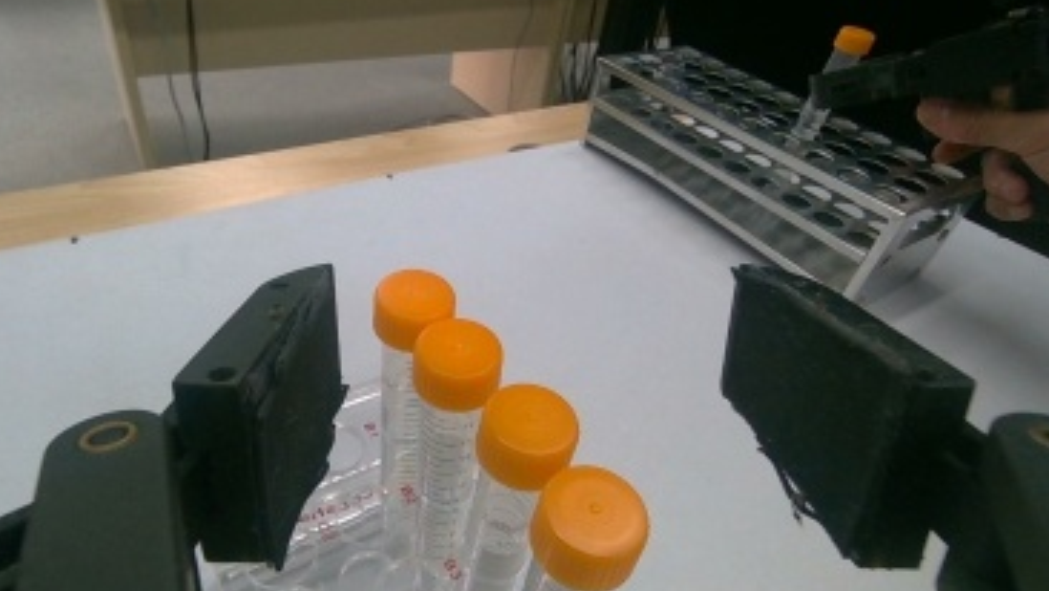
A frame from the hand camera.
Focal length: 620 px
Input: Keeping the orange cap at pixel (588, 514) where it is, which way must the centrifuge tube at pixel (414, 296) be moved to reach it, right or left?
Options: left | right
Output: right
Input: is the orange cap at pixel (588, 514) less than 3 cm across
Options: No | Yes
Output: Yes
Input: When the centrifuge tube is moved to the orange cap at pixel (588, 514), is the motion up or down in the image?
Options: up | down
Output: down
